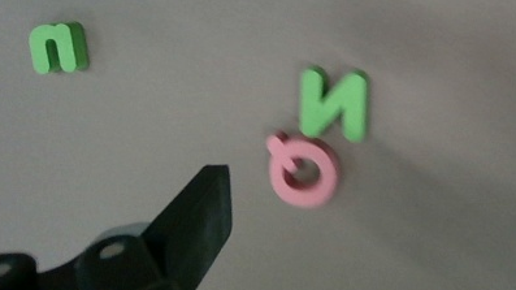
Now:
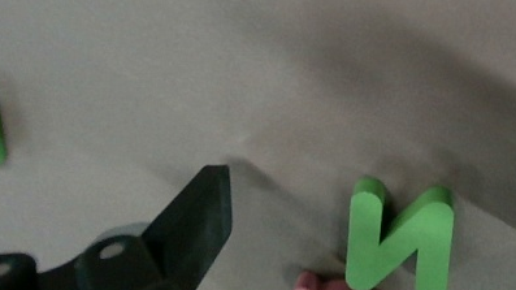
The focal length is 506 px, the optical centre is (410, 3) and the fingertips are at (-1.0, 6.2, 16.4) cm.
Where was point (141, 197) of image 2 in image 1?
[175, 85]
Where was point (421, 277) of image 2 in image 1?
[347, 125]
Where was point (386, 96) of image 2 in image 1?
[321, 12]
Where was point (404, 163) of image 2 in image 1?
[335, 54]
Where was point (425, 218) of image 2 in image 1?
[347, 85]
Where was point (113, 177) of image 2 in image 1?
[157, 73]
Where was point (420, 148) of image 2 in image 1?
[345, 45]
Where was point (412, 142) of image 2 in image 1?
[339, 41]
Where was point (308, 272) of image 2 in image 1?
[278, 129]
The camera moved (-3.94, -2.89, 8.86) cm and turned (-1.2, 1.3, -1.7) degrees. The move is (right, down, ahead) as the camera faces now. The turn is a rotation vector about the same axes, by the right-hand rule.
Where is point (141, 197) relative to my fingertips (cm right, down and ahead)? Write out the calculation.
In image 1: (175, 85)
Lens distortion: small
Without the rotation = (175, 85) rotated by (1.2, -1.3, 1.7) degrees = (159, 68)
Parallax in y = 68 - 197 = -129 px
Pixels from centre = 68 - 3 = 65 px
Depth = (focal length × move down - pixels from centre × move ahead) / parallax = (506 × (-2.89) - 65 × 8.86) / (-129) = (-1462.34 - 575.9) / (-129) = -2038.24 / (-129) = 15.8 cm
Right of the camera = (x - centre x) × depth / focal length = (141 - 410) × 15.8 / 506 = -8.4 cm
Down from the camera = (y - centre y) × depth / focal length = (197 - 3) × 15.8 / 506 = 6.1 cm
From the fingertips = (right, down, depth) - fingertips = (-8.4, 6.1, 15.8) - (-1.0, 6.2, 16.4) = (-7.4, -0.1, -0.6) cm
Between the fingers? no
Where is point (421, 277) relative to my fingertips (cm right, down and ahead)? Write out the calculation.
In image 1: (347, 125)
Lens distortion: small
Without the rotation = (347, 125) rotated by (1.2, -1.3, 1.7) degrees = (332, 112)
Parallax in y = 112 - 277 = -165 px
Pixels from centre = 112 - 3 = 109 px
Depth = (focal length × move down - pixels from centre × move ahead) / parallax = (506 × (-2.89) - 109 × 8.86) / (-165) = (-1462.34 - 965.74) / (-165) = -2428.08 / (-165) = 14.7 cm
Right of the camera = (x - centre x) × depth / focal length = (421 - 410) × 14.7 / 506 = 0.3 cm
Down from the camera = (y - centre y) × depth / focal length = (277 - 3) × 14.7 / 506 = 8.0 cm
From the fingertips = (right, down, depth) - fingertips = (0.3, 8.0, 14.7) - (-1.0, 6.2, 16.4) = (1.3, 1.8, -1.7) cm
Between the fingers? maybe
